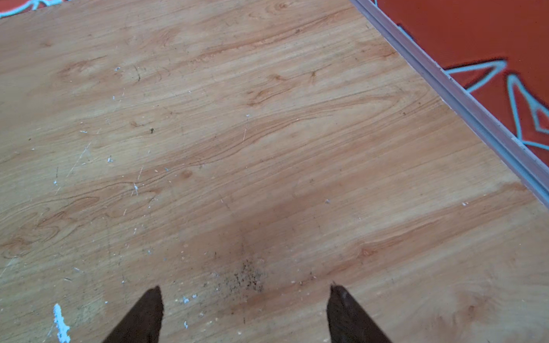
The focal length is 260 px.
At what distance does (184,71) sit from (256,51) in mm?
88

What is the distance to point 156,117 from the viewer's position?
25.7cm

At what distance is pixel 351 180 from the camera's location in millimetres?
236

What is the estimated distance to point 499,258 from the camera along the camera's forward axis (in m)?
0.214

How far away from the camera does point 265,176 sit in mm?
234

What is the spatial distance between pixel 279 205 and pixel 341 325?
138mm

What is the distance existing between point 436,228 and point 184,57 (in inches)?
11.68

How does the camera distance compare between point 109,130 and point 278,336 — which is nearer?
point 278,336

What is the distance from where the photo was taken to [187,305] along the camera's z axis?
0.189m

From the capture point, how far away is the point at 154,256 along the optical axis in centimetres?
20.2

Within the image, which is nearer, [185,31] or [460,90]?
[185,31]

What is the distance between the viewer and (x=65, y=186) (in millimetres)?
222

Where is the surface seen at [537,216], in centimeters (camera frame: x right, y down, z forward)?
(20.0, 3.1, 22.8)

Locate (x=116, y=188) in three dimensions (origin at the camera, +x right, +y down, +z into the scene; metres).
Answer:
(-0.144, 0.015, 0.223)

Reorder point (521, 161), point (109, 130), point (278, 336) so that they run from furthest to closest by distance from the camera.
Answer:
point (521, 161), point (109, 130), point (278, 336)

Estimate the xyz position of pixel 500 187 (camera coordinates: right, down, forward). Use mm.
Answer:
(182, 11, 238)

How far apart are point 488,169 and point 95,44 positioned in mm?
441

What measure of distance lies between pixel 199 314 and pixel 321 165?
0.488ft

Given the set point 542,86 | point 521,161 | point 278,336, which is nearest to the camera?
point 278,336

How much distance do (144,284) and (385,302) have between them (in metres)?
0.174

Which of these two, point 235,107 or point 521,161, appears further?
point 521,161

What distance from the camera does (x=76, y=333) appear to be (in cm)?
17.7

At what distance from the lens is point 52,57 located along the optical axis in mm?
292
